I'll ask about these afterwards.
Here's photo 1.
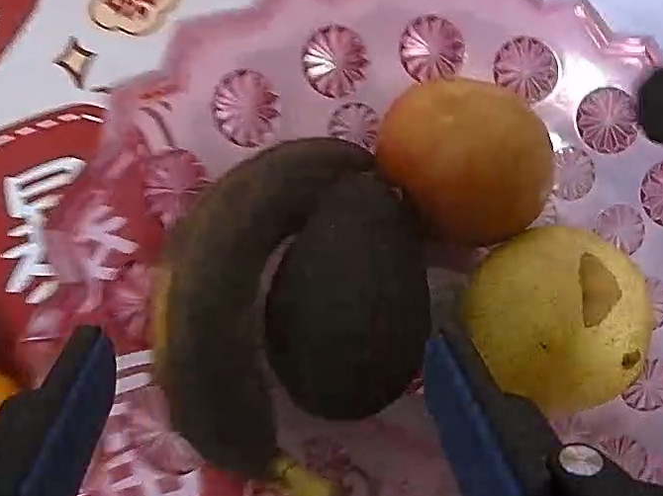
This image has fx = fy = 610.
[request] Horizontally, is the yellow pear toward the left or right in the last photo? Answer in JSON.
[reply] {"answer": "right"}
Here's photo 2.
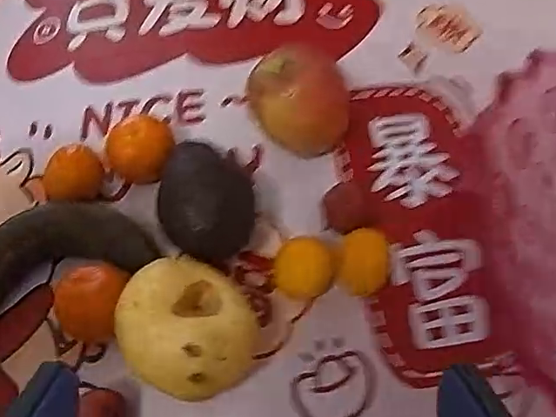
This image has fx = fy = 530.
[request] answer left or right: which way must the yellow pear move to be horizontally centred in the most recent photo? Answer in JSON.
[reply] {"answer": "right"}
